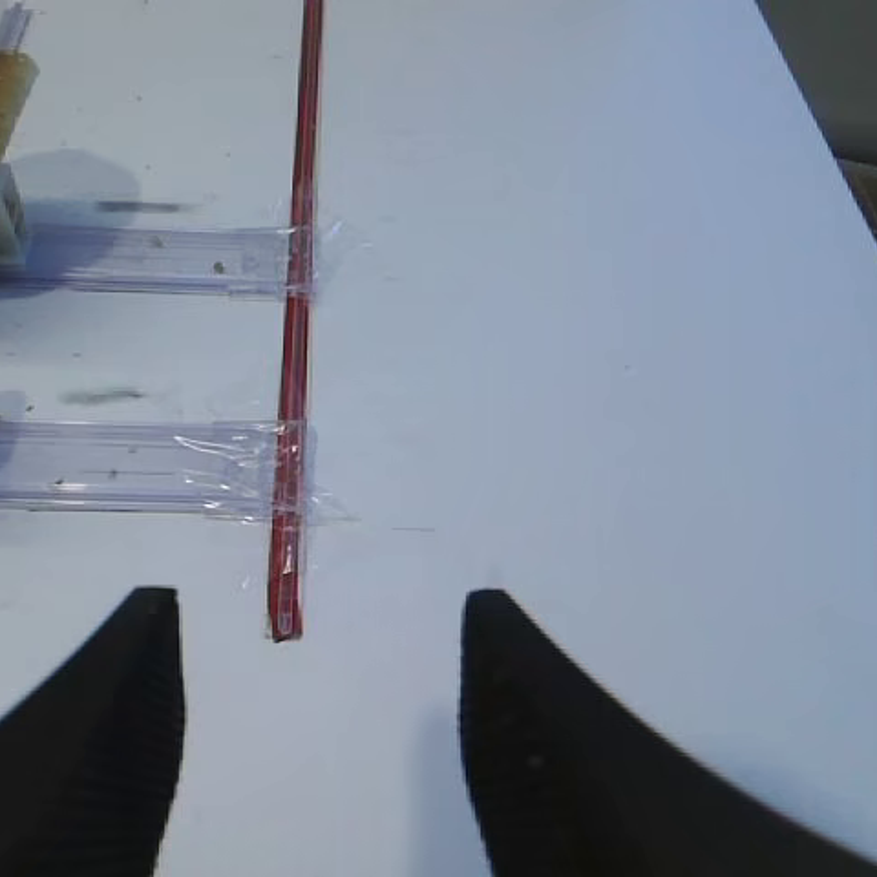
How far do I shift left or right to line up with the red rod at (296, 331)?
9 mm to the left
find the forward offset of the red rod at (296, 331) from the fingertips along the gripper's axis
265 mm
